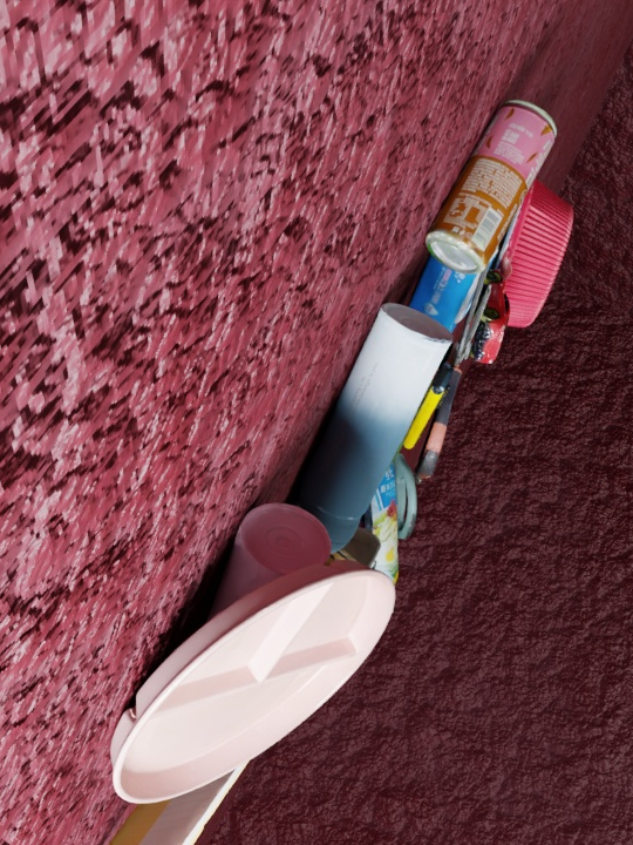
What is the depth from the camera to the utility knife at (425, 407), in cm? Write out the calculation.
Edges: (451, 364), (405, 450)
True size across the view ≈ 8.5 cm
Apparent size = √((451 − 405)² + (450 − 364)²) = 98 px
Focal length ≈ 1080 px
Depth = focal length × true size ÷ apparent size = 1080 × 8.5 ÷ 98 = 93.7 cm
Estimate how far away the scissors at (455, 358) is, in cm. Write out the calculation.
Edges: (490, 290), (413, 468)
True size across the view ≈ 17.4 cm
Apparent size = √((490 − 413)² + (468 − 290)²) = 194 px
Depth = focal length × true size ÷ apparent size = 1080 × 17.4 ÷ 194 = 96.9 cm
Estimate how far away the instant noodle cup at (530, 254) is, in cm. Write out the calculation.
Edges: (555, 194), (508, 325)
True size across the view ≈ 14.4 cm
Apparent size = √((555 − 508)² + (325 − 194)²) = 139 px
Depth = focal length × true size ÷ apparent size = 1080 × 14.4 ÷ 139 = 111.9 cm
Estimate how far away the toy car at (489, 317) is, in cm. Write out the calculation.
Edges: (498, 270), (476, 362)
True size across the view ≈ 8.8 cm
Apparent size = √((498 − 476)² + (362 − 270)²) = 95 px
Depth = focal length × true size ÷ apparent size = 1080 × 8.8 ÷ 95 = 100.0 cm
